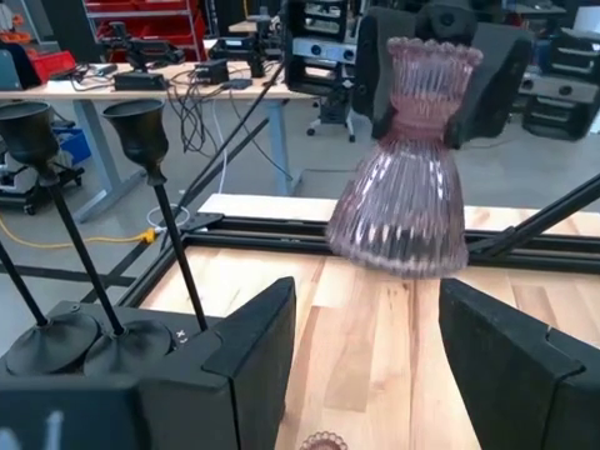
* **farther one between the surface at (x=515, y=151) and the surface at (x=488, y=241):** the surface at (x=515, y=151)
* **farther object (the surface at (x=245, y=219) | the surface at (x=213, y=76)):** the surface at (x=213, y=76)
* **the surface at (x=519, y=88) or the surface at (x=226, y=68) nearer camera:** the surface at (x=519, y=88)
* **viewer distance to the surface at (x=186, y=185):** 2.95 metres
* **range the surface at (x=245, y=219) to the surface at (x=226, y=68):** 1.62 metres
